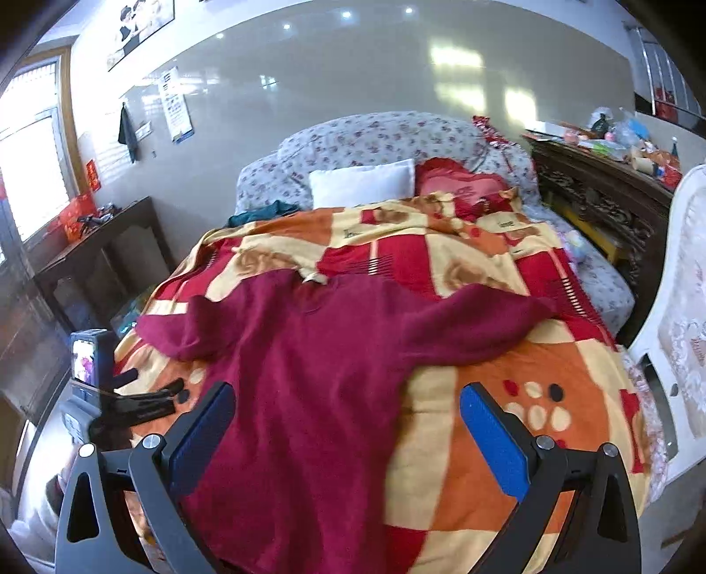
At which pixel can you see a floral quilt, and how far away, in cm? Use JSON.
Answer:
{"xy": [375, 141], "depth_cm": 93.7}

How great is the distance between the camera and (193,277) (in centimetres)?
64.3

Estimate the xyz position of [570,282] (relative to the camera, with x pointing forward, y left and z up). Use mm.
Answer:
(474, -520, 51)

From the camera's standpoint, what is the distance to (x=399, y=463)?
0.279m

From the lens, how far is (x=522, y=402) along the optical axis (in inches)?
12.10

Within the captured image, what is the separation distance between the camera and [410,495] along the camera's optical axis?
0.248 m

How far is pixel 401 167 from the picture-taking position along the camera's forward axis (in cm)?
91.5

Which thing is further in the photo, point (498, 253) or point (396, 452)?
point (498, 253)

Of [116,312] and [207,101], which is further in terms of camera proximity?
[116,312]

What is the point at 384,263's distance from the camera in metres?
0.568

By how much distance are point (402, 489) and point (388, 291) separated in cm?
30.4

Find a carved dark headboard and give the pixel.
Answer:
(605,199)

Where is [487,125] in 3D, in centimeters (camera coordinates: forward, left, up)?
(87.9, -61.2, 78.1)

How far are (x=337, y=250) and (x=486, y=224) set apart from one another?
0.493 m

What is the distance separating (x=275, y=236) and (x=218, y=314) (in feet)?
0.969

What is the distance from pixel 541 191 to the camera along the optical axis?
3.396 feet

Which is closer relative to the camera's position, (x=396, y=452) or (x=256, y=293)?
(x=396, y=452)

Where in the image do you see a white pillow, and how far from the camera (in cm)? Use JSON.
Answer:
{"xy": [360, 183], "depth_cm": 92.7}

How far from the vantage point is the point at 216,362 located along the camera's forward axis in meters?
0.445

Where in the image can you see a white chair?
[680,309]

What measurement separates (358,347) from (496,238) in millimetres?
475
